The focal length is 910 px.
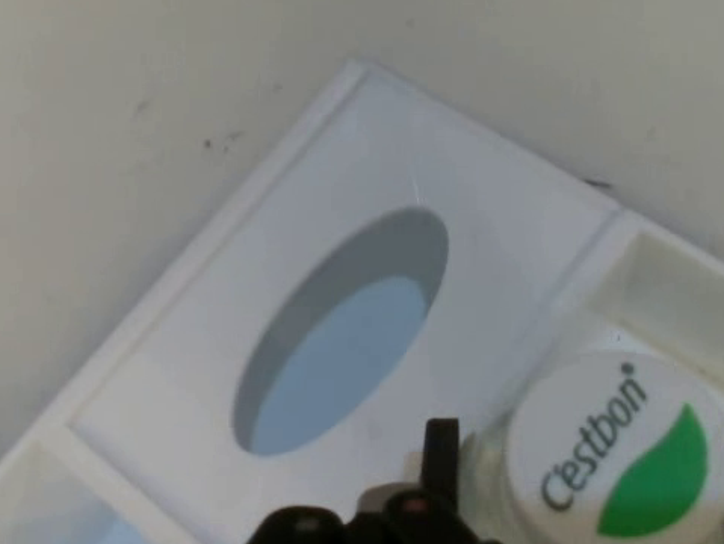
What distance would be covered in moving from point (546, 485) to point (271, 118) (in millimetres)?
277

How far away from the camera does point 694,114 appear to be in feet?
1.174

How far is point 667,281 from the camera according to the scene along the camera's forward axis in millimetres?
275

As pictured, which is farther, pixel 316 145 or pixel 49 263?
pixel 49 263

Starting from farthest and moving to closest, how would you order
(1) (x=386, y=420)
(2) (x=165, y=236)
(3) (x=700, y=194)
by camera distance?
1. (2) (x=165, y=236)
2. (3) (x=700, y=194)
3. (1) (x=386, y=420)

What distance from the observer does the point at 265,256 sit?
0.280 m

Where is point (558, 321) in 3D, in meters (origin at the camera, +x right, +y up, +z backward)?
(0.055, -0.014, -0.251)

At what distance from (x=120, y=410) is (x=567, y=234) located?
138 mm

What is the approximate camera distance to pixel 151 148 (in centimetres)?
40.1

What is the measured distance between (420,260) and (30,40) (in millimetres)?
247

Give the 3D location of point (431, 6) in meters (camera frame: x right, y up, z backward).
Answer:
(0.030, 0.116, -0.403)

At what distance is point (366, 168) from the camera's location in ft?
0.937

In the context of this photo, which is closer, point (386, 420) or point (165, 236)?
point (386, 420)

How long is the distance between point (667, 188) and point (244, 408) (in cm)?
18.6

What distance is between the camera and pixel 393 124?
0.949 ft

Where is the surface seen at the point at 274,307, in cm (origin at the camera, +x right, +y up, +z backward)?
(-2.6, -1.1, -27.3)

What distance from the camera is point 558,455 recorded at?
0.149m

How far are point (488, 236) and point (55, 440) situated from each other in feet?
0.449

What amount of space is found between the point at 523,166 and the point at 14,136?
0.250m

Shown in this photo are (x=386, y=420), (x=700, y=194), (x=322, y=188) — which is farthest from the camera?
(x=700, y=194)

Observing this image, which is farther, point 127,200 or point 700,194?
point 127,200

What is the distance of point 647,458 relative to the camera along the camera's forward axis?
0.482 ft

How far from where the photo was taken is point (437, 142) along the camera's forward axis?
11.16 inches
